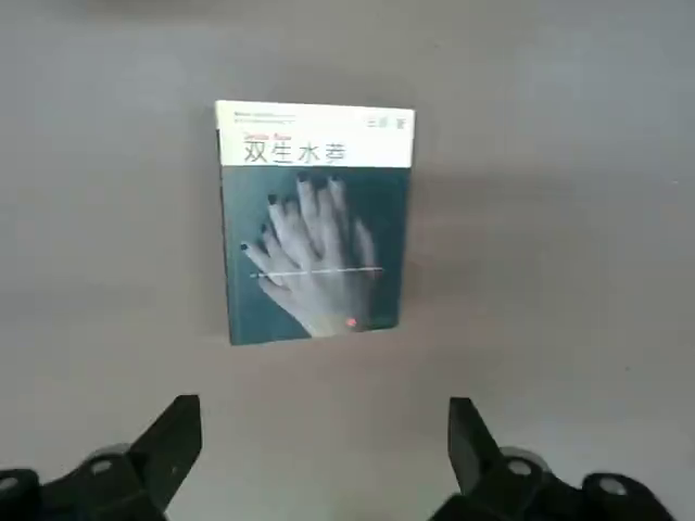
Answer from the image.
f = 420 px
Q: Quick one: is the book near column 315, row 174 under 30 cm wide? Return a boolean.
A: True
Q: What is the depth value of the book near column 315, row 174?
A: 36.3 cm.
